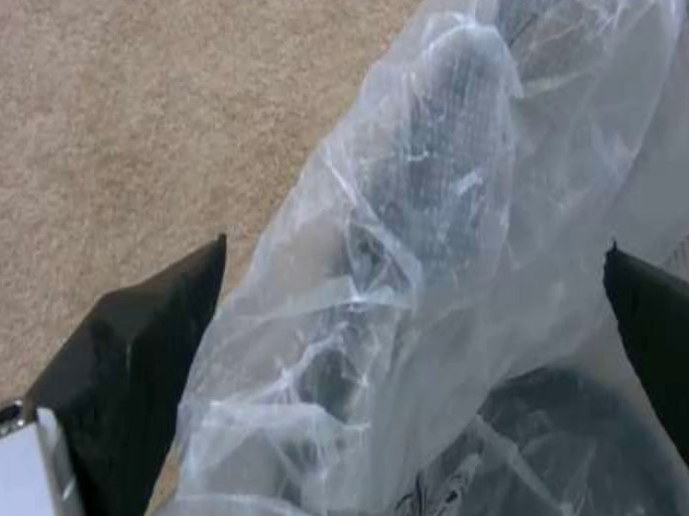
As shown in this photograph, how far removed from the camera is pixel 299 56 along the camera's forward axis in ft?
1.120

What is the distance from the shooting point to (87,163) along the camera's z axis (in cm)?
32.5

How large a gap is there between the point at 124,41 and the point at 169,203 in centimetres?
10.3

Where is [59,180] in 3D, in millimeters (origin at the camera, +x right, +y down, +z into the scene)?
(-182, -37, 323)

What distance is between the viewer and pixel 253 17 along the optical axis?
351mm

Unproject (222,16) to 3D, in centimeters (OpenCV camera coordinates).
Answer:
(-8.6, -13.0, 35.3)

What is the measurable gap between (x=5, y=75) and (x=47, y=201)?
8.3 cm

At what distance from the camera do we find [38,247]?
1.022ft

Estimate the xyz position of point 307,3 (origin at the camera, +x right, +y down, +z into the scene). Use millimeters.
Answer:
(-25, -138, 353)

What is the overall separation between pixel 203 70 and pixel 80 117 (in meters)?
0.084

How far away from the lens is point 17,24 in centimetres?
35.7

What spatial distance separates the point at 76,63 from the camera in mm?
346

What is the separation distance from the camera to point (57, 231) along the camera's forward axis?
12.36 inches

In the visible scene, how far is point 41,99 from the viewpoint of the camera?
340mm

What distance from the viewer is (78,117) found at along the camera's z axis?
1.099 ft

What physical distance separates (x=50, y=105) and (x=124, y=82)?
0.162 feet
